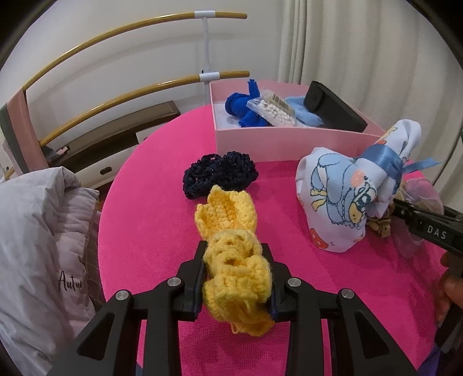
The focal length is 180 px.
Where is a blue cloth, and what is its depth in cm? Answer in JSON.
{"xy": [304, 115], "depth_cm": 25.7}
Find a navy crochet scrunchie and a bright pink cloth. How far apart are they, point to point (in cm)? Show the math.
Navy crochet scrunchie: at (232, 171), depth: about 14.7 cm
Bright pink cloth: at (148, 232), depth: about 14.1 cm
Gap in the image plane: about 8.6 cm
Depth gap = 14.7 - 14.1 = 0.6 cm
Straight-line distance = sqrt(gap in the image plane^2 + depth gap^2) = sqrt(8.6^2 + 0.6^2) = 8.6 cm
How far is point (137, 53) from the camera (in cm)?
89.7
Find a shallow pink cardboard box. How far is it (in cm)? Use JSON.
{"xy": [267, 144], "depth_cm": 16.5}
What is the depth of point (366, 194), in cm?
9.0
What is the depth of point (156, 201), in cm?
16.3
